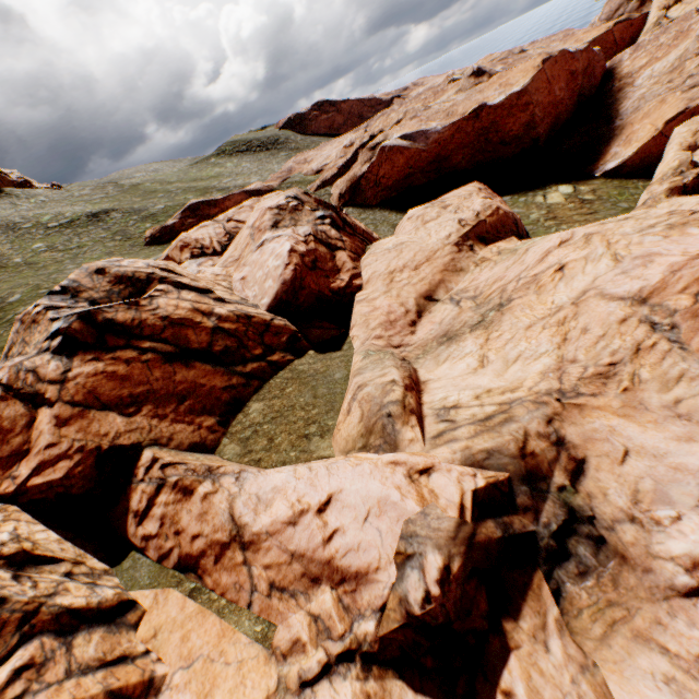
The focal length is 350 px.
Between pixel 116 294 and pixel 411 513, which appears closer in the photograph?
pixel 411 513

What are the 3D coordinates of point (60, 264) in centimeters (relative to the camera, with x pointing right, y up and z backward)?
(-3022, 885, -3656)

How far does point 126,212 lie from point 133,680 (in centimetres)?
5221

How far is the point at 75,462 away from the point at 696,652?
62.7 feet

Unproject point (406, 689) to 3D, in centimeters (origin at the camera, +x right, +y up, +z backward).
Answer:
(143, -846, -869)

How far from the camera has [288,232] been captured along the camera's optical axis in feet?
80.7

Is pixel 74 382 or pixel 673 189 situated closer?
pixel 74 382

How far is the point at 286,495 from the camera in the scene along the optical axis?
12.5 m

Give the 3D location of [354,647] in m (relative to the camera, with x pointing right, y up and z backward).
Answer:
(0.13, -7.76, -9.11)

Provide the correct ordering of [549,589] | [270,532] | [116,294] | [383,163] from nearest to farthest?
[549,589] < [270,532] < [116,294] < [383,163]

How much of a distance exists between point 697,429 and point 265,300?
20.2 metres

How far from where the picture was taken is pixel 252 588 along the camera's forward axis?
11.1m

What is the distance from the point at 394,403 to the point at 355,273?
42.1ft

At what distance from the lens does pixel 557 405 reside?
12.0 metres

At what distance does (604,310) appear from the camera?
12.9 m

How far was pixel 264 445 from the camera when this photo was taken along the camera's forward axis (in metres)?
15.7

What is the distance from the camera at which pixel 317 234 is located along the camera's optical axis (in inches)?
976

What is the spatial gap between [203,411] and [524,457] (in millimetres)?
13613

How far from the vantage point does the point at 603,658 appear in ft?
27.6

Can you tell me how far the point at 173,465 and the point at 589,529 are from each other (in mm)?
14160

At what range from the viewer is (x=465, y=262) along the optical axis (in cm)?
2269

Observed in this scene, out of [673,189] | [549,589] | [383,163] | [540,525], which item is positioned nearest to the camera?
[549,589]

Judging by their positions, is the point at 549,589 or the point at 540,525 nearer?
the point at 549,589
